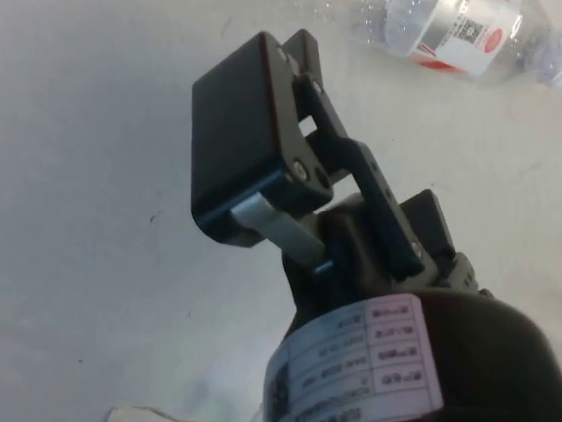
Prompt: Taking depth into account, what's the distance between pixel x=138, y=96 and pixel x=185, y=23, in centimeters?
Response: 6.5 centimeters

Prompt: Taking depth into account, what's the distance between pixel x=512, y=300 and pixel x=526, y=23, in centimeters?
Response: 32.2 centimeters

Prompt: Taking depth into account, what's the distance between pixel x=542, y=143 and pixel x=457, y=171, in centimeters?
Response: 6.5 centimeters

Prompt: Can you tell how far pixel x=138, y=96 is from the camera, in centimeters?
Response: 42.4 centimeters

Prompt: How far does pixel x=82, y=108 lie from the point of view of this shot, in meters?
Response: 0.428 meters

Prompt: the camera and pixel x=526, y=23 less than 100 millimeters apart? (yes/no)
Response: no

